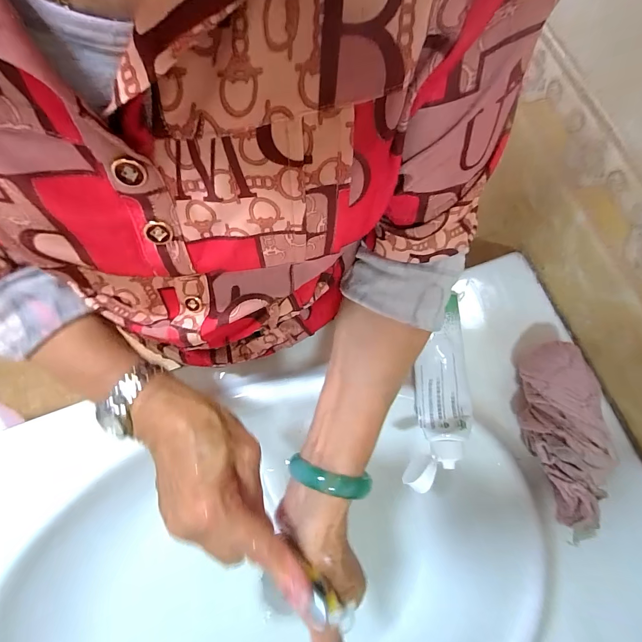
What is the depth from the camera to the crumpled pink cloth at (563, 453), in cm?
32.6
